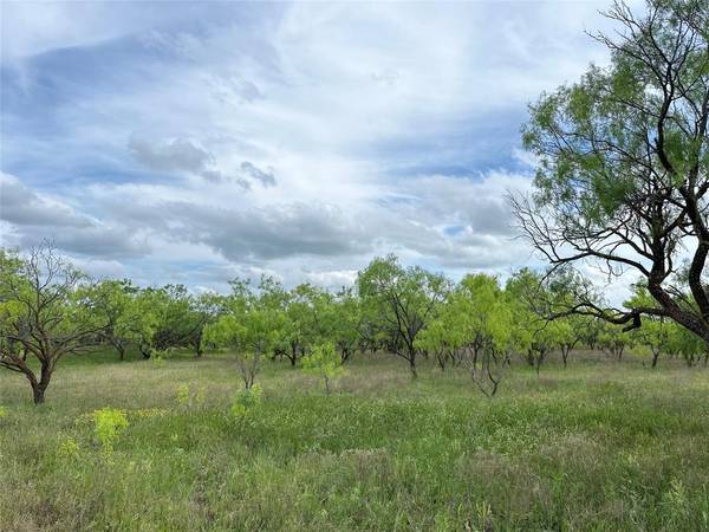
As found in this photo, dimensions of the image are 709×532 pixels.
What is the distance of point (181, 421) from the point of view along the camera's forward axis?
13.5 meters

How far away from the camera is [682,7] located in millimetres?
10891

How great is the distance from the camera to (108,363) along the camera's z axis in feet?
171

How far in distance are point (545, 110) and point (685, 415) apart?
10.2 m

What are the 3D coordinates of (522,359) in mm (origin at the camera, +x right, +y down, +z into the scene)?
(21280, 11872, 59719)

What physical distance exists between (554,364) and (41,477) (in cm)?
5164

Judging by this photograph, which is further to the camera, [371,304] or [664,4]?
[371,304]

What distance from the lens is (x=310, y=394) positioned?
2448 cm

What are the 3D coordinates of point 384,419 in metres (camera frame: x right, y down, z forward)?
(0.93, 4.75, 14.66)

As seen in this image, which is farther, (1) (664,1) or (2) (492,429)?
(2) (492,429)

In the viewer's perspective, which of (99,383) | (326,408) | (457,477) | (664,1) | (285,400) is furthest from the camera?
(99,383)

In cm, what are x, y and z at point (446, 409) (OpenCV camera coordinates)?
(313, 490, 1614)

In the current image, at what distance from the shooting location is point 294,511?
6426mm

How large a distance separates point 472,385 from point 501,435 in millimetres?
18736

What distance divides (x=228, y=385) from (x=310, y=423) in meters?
16.2

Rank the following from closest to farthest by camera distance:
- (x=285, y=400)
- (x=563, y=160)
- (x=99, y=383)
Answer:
(x=563, y=160), (x=285, y=400), (x=99, y=383)

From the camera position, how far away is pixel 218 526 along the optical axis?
5.84m

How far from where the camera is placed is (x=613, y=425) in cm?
1295

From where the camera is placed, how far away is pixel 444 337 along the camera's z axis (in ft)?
112

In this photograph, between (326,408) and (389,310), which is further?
(389,310)

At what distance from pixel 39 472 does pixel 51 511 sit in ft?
8.57

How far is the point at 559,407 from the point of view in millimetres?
16047

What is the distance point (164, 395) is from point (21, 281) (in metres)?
12.3
